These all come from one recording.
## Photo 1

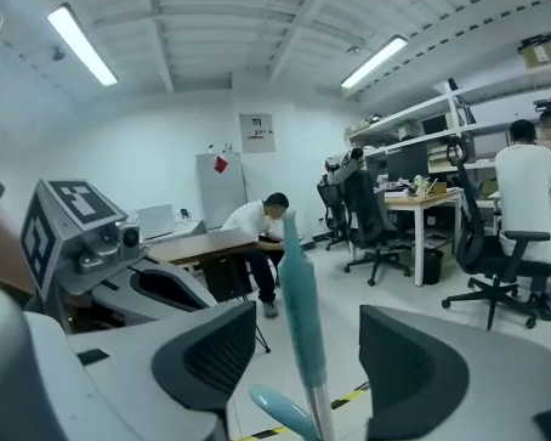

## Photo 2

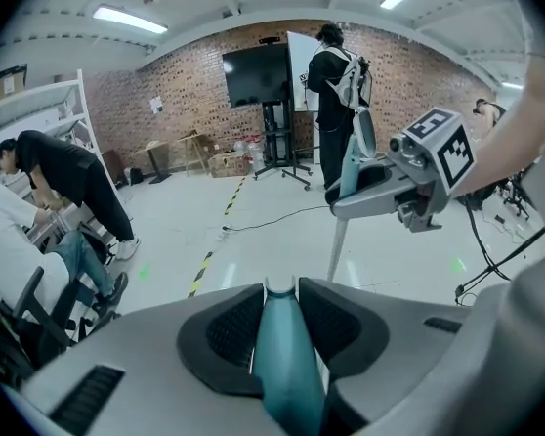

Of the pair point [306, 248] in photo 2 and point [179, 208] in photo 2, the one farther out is point [179, 208] in photo 2.
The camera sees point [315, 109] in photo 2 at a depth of 1.3 meters.
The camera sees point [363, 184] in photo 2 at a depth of 0.2 meters.
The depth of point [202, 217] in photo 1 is 2.1 meters.
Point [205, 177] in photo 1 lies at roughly 2.0 meters from the camera.
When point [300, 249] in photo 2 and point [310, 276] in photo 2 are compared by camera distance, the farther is point [300, 249] in photo 2.
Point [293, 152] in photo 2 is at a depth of 1.6 meters.
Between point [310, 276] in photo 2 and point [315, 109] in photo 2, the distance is 1.6 meters.
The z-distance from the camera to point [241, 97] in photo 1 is 2.4 meters.
